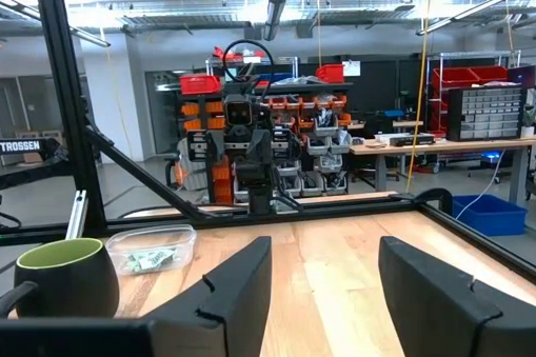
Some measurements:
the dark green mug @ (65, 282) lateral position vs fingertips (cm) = left: 25.2
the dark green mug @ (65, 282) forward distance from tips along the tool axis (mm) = 207
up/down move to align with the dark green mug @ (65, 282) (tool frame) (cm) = down: 16.3
